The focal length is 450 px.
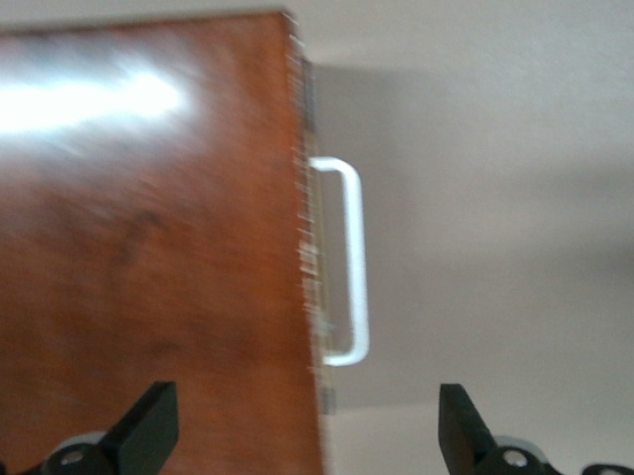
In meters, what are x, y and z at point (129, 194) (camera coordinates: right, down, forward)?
(-0.118, -0.027, 0.286)

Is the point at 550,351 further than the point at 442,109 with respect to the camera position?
Yes

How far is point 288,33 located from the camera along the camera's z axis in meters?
0.262

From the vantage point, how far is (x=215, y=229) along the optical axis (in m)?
0.289

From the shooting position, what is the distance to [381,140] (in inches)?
18.87

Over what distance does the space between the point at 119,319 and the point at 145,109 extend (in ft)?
0.457

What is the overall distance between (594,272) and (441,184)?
209mm

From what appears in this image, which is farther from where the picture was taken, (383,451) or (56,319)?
(383,451)

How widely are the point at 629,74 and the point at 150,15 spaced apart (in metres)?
0.505

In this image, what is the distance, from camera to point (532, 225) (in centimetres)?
49.1

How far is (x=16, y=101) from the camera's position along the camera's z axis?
27.6 cm

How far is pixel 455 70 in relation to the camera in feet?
1.513

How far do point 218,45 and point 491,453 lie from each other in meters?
0.250

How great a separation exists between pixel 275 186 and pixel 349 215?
0.225 m

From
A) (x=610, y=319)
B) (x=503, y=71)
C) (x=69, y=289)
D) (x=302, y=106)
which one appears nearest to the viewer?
(x=302, y=106)

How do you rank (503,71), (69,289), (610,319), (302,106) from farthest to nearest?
1. (610,319)
2. (503,71)
3. (69,289)
4. (302,106)

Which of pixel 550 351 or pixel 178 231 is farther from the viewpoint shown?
pixel 550 351

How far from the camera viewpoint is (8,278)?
302 mm

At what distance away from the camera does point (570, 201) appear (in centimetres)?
48.3

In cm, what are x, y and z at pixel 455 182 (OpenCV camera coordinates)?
(15.2, -6.1, 48.5)

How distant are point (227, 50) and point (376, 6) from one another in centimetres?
25.2

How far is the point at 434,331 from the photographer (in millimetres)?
522

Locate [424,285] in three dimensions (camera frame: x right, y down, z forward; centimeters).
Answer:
(12.4, 5.6, 51.1)
